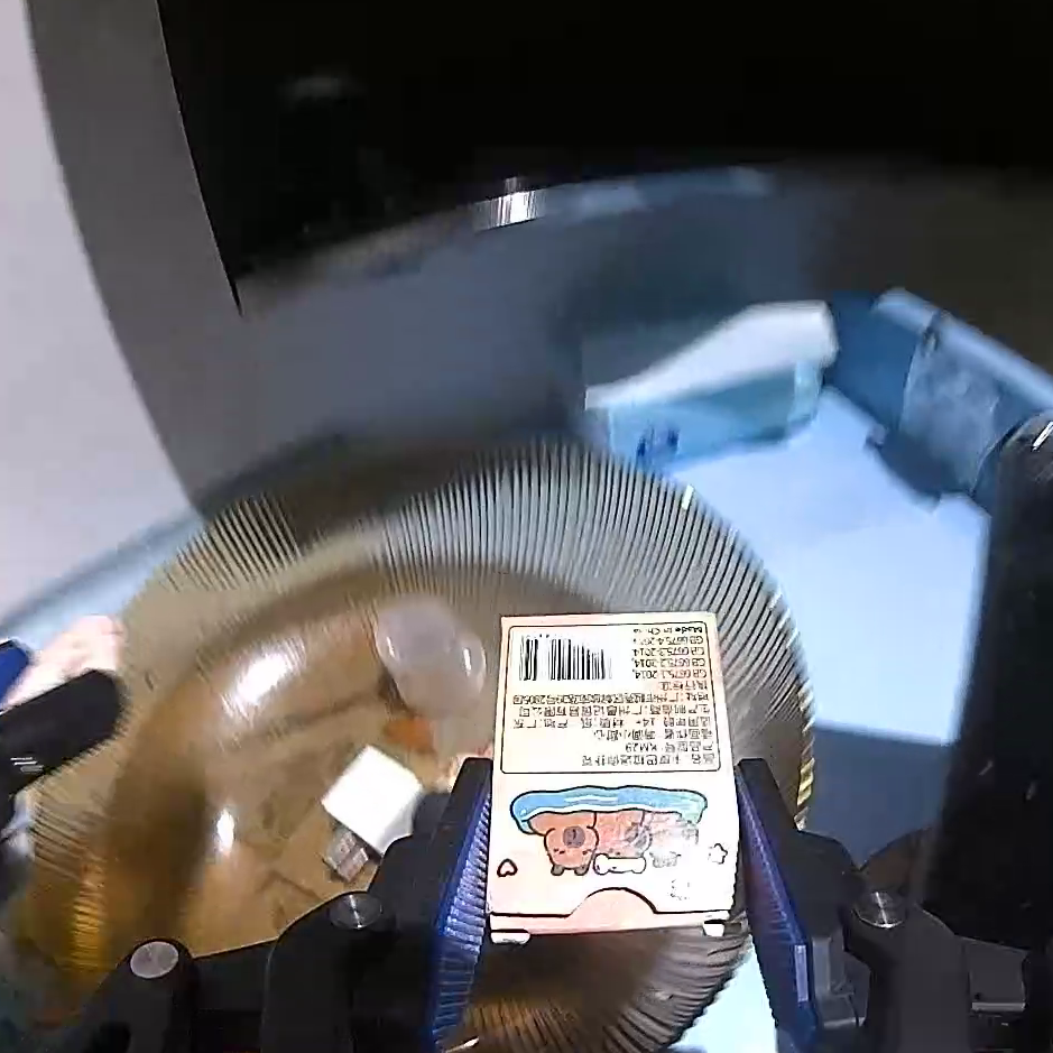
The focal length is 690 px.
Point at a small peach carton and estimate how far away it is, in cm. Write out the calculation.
Location: (610, 772)
Opposite edges: (494, 778), (732, 772)
Span in the image = sqrt((732 - 494)**2 + (778 - 772)**2) = 238 px
Physical span ~ 3.8 cm
Distance from the camera = focal length * physical span / span in the image = 690 * 3.8 / 238 = 11.0 cm
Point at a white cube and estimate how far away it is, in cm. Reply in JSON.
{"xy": [375, 800], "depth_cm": 22.2}
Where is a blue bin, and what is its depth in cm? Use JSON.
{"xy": [938, 379], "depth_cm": 33.8}
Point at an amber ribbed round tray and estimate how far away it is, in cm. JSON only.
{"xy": [242, 581], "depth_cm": 27.1}
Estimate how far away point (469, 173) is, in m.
0.215
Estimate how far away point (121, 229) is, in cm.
24.4
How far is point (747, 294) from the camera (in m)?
0.417
